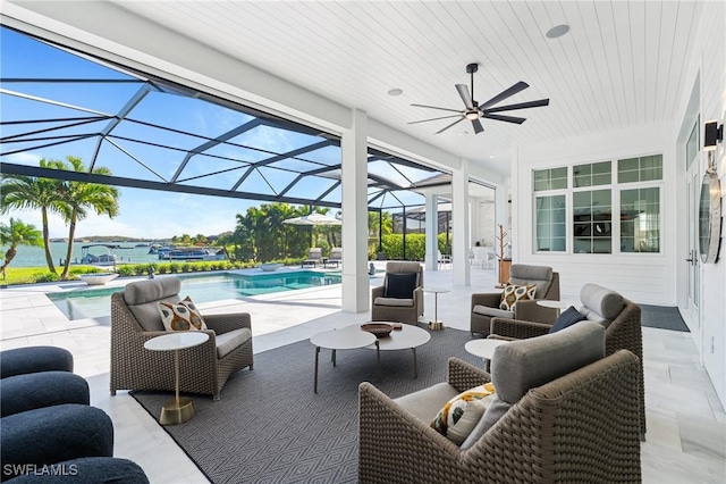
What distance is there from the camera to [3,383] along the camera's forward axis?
5.31ft

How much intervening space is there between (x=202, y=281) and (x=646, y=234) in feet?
39.2

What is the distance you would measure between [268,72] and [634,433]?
4875 millimetres

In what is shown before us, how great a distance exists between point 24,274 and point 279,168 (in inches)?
297

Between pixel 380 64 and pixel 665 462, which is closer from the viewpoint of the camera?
pixel 665 462

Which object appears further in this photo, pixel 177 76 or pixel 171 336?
pixel 177 76

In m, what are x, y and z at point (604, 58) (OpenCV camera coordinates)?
(2.93, -2.23, 4.14)

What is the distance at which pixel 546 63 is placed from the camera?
4.23 metres

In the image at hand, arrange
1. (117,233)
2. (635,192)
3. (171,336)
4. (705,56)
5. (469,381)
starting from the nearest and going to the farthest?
(469,381)
(171,336)
(705,56)
(635,192)
(117,233)

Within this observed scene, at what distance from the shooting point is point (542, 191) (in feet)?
25.8

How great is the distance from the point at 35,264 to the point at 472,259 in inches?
579

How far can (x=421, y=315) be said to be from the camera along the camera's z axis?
5.14 metres

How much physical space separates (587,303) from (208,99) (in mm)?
4779

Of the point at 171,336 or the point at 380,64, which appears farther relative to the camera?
the point at 380,64

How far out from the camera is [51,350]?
2049 mm

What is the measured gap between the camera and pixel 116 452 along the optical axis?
2.07 metres

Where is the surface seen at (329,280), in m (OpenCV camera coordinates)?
(-1.07, 1.22, 10.93)

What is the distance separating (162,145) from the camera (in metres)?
7.10

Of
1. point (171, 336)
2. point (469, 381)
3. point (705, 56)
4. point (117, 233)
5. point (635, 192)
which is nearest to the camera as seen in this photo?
point (469, 381)

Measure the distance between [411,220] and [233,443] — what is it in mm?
16335

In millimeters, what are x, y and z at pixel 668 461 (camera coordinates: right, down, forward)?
(1733, 1244, 1930)

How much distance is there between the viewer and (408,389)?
2875 millimetres

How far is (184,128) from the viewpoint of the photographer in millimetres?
6652
